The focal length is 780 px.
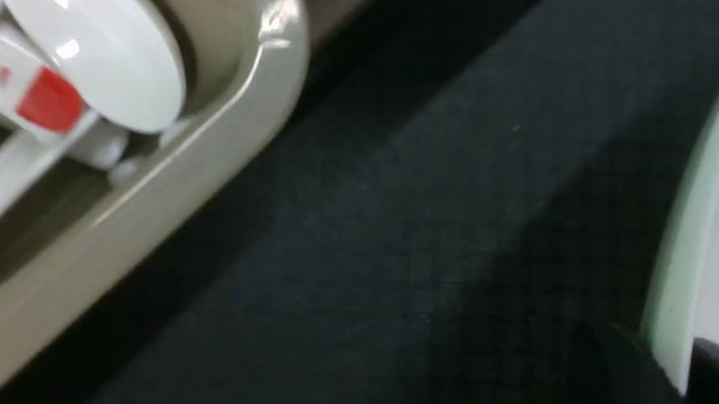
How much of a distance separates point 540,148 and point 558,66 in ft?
0.098

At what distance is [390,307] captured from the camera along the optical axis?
0.254 meters

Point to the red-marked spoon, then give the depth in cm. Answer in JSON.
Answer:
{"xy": [5, 76], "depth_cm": 19.8}

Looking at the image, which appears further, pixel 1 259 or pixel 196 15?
pixel 1 259

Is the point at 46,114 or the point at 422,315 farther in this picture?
the point at 422,315

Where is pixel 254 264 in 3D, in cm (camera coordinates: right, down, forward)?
(-3.3, 2.0, 24.5)

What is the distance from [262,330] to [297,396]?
2.3cm

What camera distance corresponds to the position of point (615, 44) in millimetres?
278

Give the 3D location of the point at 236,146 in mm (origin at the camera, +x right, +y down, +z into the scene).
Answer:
(-26, -12, 163)

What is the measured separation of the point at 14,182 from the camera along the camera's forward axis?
20.7 centimetres

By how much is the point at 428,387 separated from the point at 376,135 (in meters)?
0.083

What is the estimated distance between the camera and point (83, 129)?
208 millimetres

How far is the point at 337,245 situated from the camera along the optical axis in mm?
252

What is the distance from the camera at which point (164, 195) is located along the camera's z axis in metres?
0.159

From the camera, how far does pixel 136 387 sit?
0.235m

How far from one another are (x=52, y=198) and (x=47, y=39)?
0.171 feet

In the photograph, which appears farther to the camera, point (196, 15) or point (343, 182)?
point (343, 182)

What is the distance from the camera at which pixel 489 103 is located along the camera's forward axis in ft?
0.873
